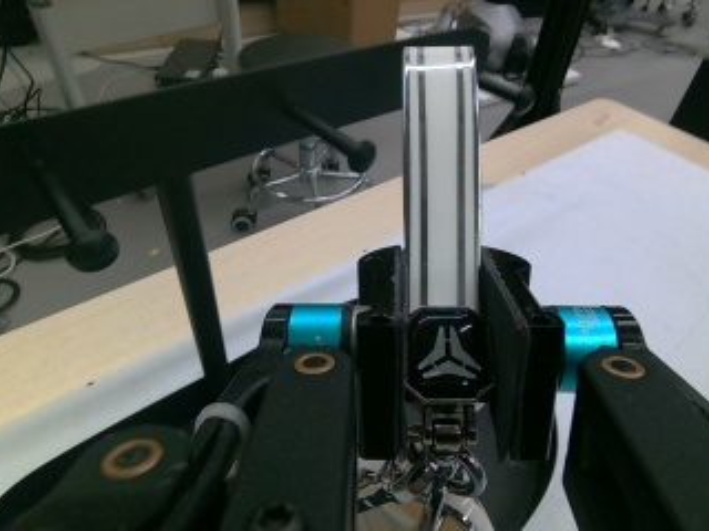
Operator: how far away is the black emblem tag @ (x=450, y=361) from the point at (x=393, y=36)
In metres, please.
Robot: 2.265 metres
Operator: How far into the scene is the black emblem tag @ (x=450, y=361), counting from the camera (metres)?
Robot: 0.086 metres
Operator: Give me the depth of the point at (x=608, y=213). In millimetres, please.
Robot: 426 millimetres
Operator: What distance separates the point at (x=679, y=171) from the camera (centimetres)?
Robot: 48.9 centimetres
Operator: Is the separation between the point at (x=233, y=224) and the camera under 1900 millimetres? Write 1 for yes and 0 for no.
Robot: 1
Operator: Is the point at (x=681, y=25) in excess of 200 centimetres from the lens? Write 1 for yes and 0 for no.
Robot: 1
